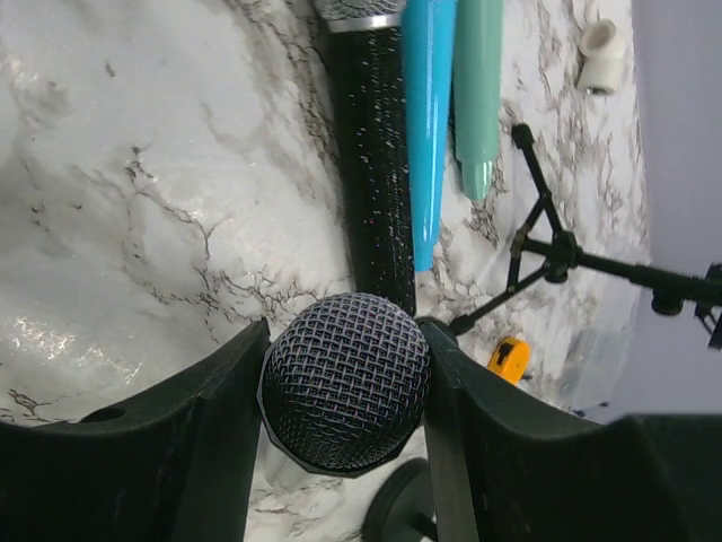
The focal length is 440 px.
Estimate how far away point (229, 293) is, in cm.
25.0
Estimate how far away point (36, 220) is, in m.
0.179
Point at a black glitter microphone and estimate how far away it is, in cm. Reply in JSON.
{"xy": [344, 378], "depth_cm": 11.8}
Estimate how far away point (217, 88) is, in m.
0.213
